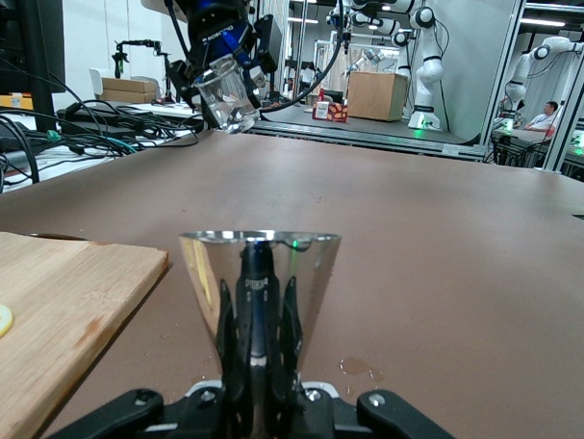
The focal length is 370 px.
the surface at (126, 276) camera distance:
30.4 cm
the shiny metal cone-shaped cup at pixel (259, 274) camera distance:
9.7 cm
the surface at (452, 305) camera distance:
34.6 cm
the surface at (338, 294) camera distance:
34.6 cm
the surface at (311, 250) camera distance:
10.3 cm
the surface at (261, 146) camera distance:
113.6 cm
